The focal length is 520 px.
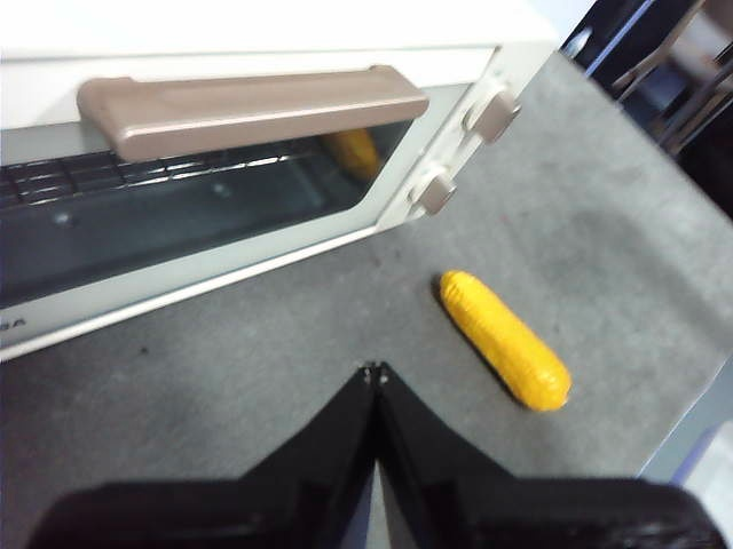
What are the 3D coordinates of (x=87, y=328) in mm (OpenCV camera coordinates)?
(-151, 28, 275)

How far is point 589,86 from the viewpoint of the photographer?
86.8 cm

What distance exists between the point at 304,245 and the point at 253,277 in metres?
0.05

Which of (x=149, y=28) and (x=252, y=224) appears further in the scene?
(x=252, y=224)

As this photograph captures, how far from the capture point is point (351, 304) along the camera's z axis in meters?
0.40

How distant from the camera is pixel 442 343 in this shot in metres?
0.41

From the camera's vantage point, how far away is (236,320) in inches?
13.69

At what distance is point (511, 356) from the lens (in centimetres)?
39.7

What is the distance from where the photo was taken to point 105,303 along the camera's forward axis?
270 mm

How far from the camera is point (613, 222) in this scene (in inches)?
25.28

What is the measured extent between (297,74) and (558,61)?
0.81 m

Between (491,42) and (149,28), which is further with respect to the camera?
(491,42)

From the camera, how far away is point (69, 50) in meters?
0.14

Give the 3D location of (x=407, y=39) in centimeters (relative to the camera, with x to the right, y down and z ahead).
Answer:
(1.4, -10.4, 23.0)

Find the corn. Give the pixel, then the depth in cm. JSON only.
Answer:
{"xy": [505, 337], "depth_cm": 40.1}

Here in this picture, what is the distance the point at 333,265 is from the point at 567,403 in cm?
22.6

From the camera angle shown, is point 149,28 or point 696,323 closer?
point 149,28

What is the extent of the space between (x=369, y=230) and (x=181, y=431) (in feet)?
0.64
